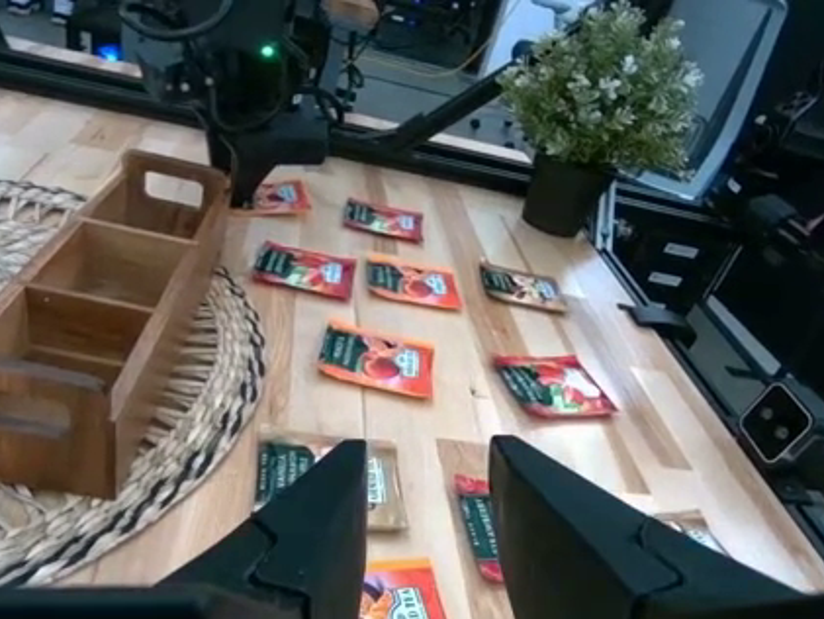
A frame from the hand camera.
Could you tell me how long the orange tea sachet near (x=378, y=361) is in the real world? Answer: 7.5 centimetres
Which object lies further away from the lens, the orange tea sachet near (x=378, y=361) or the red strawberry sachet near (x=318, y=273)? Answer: The red strawberry sachet
